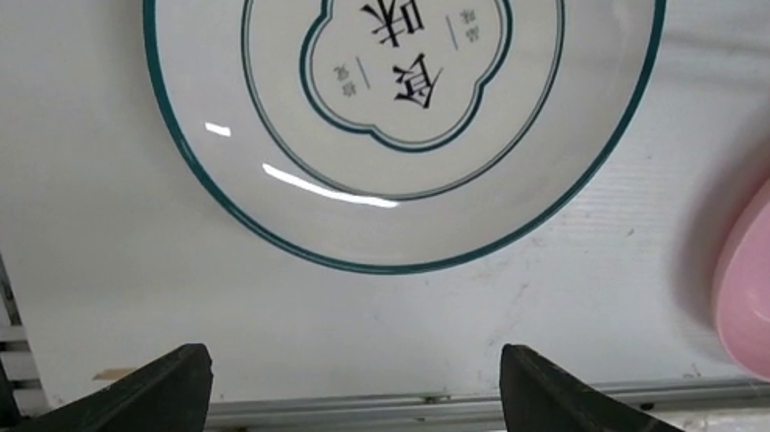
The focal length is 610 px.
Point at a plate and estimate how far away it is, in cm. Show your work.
Position in the image: (392, 87)
Edge pixels: (154, 91), (643, 91)
Apparent span = 643 - 154 = 489 px
Real span ≈ 19.8 cm
Depth = focal length × real span / apparent span = 610 × 19.8 / 489 = 24.7 cm
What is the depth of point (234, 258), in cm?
30.8
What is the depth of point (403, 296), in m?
0.338
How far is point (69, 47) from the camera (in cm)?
24.2
